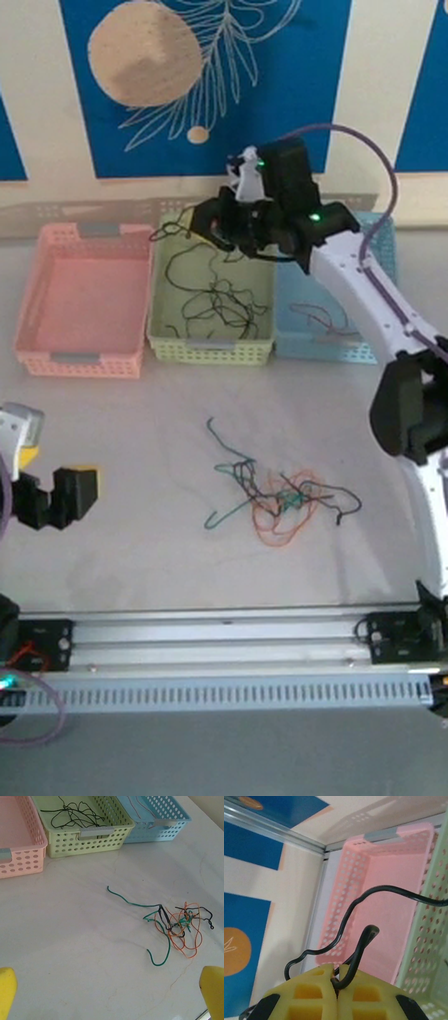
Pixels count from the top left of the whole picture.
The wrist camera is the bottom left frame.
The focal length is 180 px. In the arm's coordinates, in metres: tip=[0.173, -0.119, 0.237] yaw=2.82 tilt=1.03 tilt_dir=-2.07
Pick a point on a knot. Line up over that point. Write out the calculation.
Knot: at (179, 922)
Where the gripper would land: (67, 1007)
Offset right in the image ≈ 0.235 m
Offset up in the image ≈ 0.172 m
Image right, in the arm's axes = (cos(yaw), sin(yaw)) = (cos(2.82), sin(2.82)) = (-0.949, 0.316)
Image up, in the arm's axes = (-sin(yaw), cos(yaw)) = (-0.316, -0.949)
Move = offset right · image right + offset up · image up = 0.235 · (-0.949, 0.316) + 0.172 · (-0.316, -0.949) = (-0.277, -0.089) m
Goal = tip + move = (0.173, -0.119) + (-0.277, -0.089) = (-0.104, -0.208) m
Length of the move = √((-0.277)² + (-0.089)²) = 0.291 m
Lined up before the move (within 0.02 m)? 0.291 ≥ 0.02, so no
